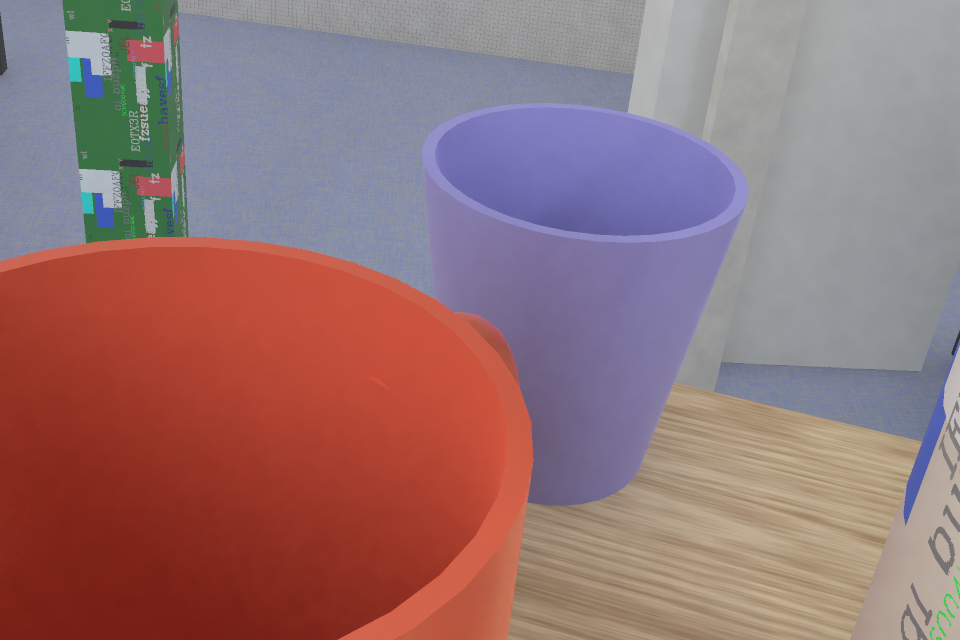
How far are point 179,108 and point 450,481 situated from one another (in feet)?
5.02

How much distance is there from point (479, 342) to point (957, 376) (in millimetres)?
67

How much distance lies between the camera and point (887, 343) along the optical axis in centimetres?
200.2

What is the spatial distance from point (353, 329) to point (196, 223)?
85.36 inches

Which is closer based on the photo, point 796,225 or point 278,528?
point 278,528

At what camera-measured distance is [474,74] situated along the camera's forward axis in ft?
10.21

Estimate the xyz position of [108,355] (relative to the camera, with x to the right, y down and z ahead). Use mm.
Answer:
(-56, 5, 176)

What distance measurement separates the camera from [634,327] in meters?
0.25

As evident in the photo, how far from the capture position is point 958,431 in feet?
0.52

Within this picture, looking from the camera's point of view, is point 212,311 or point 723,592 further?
point 723,592

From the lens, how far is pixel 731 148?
1.68 m

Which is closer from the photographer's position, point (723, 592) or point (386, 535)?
point (386, 535)

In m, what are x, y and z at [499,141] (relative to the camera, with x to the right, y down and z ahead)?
(0.005, -0.045, 0.294)

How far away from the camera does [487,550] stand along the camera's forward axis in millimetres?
121

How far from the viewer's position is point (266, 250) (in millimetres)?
171

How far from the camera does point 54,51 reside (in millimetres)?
2977

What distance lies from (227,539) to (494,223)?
0.09 meters
